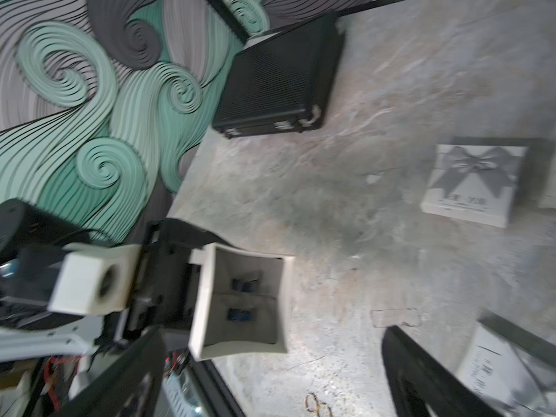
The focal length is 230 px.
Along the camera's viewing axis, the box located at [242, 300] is 18.8 centimeters out.
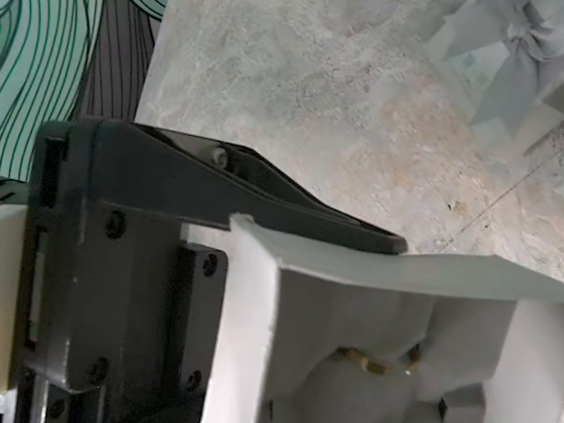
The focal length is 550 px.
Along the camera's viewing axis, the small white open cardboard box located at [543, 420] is 11.3 centimeters out.
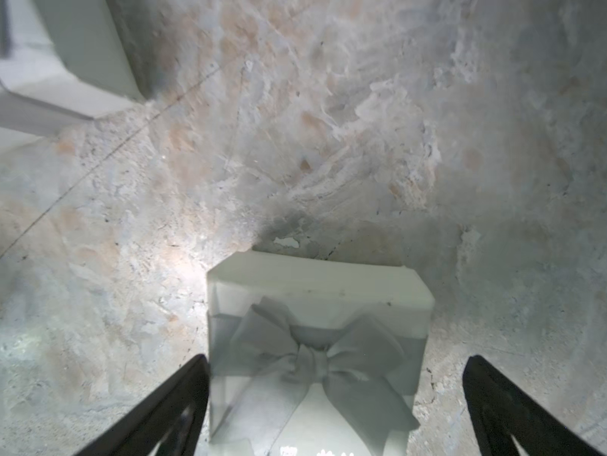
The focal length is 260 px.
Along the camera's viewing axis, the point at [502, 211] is 10.4 centimeters out.
